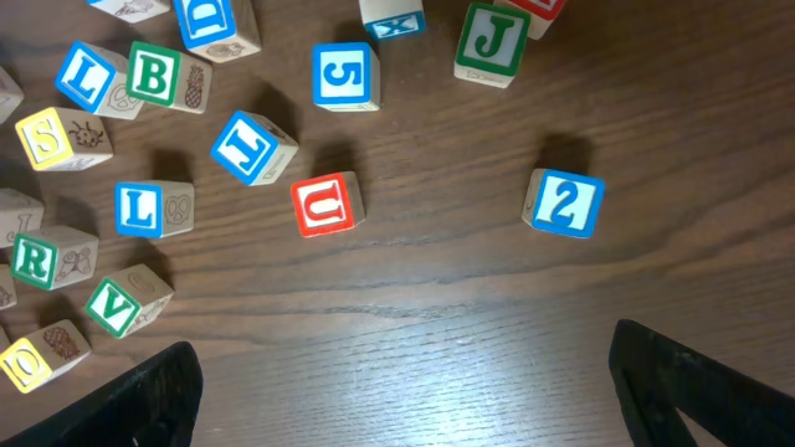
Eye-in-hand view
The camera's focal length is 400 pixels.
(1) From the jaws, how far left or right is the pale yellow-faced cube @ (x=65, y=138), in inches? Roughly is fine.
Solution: 7 to the left
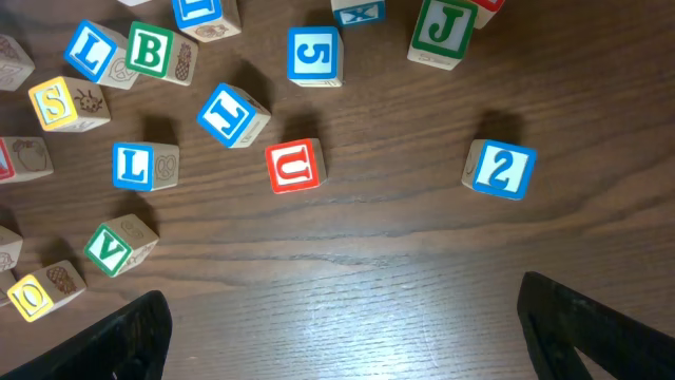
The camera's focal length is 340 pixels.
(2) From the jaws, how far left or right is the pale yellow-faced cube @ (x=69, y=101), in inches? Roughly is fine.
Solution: 7 to the left
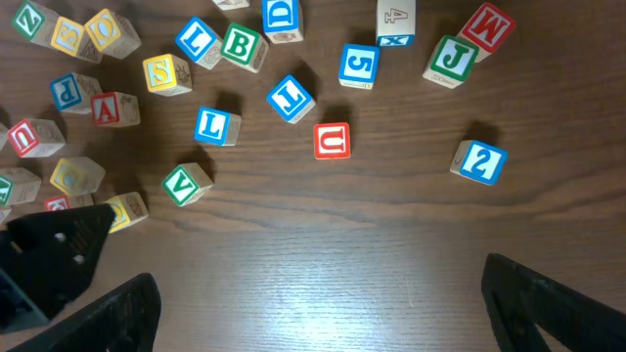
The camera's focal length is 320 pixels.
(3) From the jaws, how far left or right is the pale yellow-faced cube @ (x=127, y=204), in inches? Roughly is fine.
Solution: 7 to the left
